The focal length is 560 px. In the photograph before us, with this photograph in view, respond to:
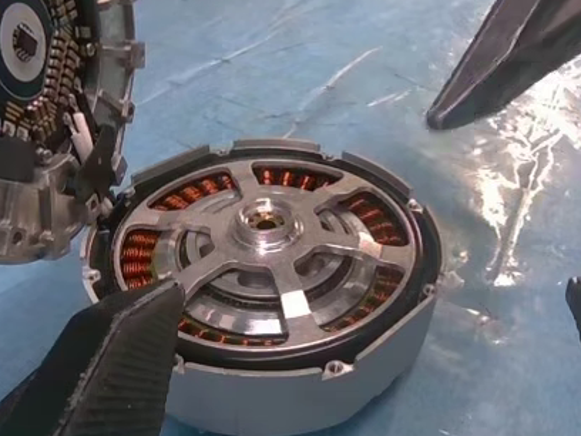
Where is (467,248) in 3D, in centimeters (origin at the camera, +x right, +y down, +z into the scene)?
(6.9, 1.2, 21.6)

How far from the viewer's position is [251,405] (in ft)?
0.402

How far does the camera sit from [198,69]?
1.070 feet

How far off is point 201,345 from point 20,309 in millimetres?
90

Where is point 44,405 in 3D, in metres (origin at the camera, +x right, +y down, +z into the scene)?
(-0.028, 0.021, 0.064)

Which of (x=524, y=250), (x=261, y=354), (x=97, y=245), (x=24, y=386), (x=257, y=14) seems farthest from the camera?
(x=257, y=14)

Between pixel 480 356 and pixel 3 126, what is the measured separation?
146mm

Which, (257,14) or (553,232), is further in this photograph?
(257,14)

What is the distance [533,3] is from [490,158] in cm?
16.0

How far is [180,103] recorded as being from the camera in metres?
0.295

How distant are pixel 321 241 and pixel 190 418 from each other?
2.13 inches

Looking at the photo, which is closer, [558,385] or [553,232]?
[558,385]

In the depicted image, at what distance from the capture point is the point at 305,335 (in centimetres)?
12.4

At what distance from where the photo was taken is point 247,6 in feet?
1.325

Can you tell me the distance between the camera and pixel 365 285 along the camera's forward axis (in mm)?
140

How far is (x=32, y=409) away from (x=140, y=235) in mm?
91

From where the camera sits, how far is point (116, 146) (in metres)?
0.156

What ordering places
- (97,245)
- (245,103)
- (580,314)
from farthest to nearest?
1. (245,103)
2. (97,245)
3. (580,314)

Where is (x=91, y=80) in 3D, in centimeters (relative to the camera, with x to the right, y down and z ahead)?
(-4.9, -3.4, 14.4)

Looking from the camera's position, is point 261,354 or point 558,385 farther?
point 558,385

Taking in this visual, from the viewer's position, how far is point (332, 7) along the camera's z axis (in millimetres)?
407

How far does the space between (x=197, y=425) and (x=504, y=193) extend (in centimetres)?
17.0

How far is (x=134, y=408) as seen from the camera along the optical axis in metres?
0.079
